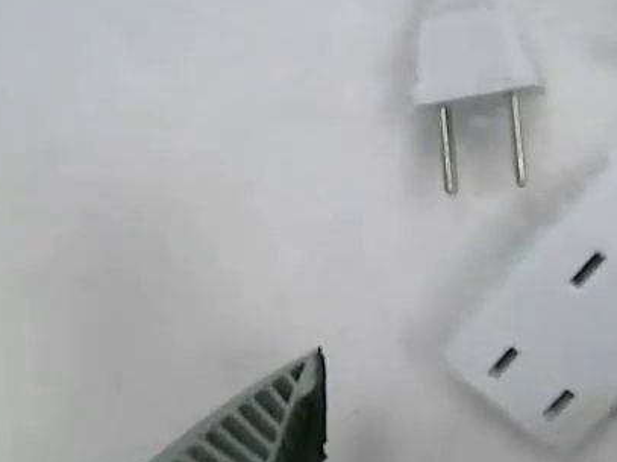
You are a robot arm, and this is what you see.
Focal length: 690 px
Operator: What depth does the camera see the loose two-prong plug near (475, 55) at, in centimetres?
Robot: 10.9 cm
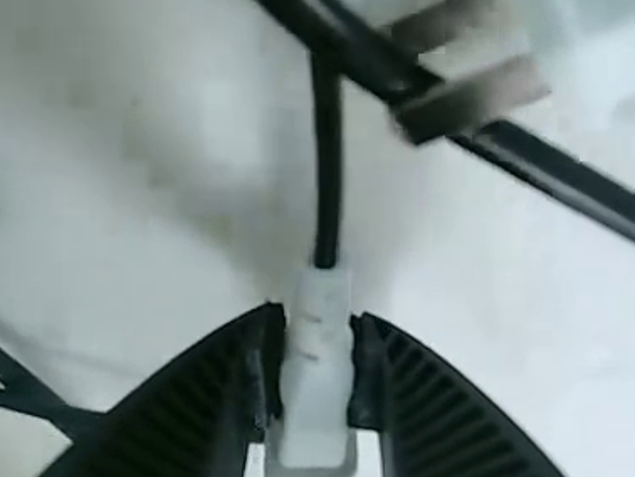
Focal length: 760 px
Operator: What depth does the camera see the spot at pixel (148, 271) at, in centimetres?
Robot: 13.8 cm
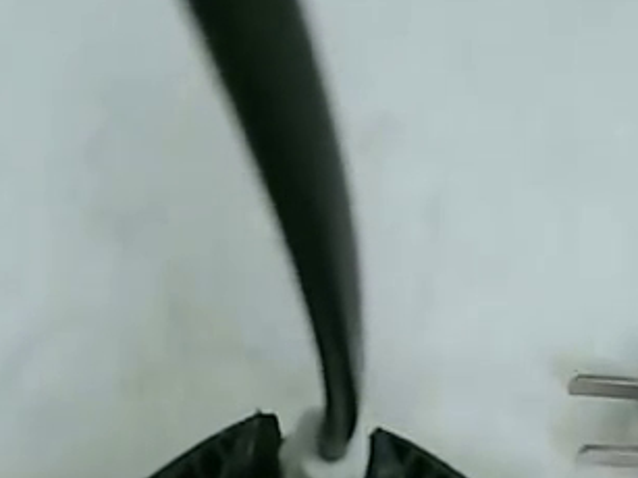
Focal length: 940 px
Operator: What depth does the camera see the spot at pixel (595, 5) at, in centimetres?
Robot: 21.6 cm
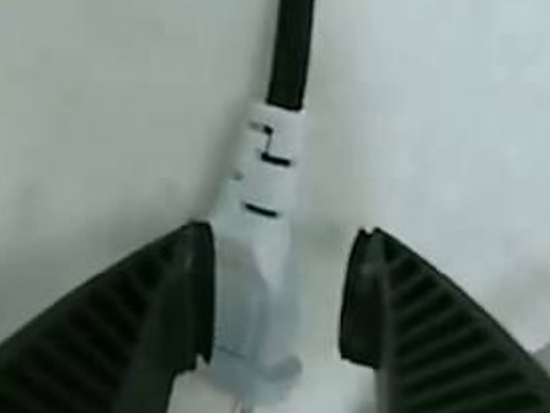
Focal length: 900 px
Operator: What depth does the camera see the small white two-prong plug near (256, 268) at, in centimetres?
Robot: 14.1 cm
